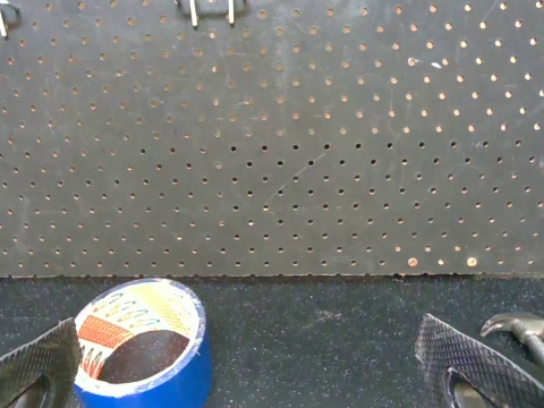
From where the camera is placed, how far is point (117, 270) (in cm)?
33.4

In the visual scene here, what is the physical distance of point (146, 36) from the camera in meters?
0.278

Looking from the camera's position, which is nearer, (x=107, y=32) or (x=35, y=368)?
(x=35, y=368)

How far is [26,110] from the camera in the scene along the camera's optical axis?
0.968ft

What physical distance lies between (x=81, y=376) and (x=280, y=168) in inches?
7.87

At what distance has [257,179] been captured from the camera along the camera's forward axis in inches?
12.16

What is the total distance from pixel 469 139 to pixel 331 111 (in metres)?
0.110

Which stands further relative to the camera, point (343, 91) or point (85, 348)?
point (343, 91)

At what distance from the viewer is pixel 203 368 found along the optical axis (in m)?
0.226

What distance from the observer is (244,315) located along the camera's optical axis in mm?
299

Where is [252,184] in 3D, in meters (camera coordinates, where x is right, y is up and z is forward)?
(-0.017, 0.016, 0.310)

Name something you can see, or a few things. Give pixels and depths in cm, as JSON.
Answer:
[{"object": "hammer", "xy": [532, 332], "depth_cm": 27.1}, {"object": "blue tape roll", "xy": [143, 339], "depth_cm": 27.2}]

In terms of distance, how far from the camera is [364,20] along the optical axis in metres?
0.271

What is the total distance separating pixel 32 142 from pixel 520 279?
0.435 meters

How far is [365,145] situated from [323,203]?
2.25 inches

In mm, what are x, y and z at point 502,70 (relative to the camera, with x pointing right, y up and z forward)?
(168, 97, 281)

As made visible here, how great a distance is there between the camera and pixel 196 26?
0.899ft
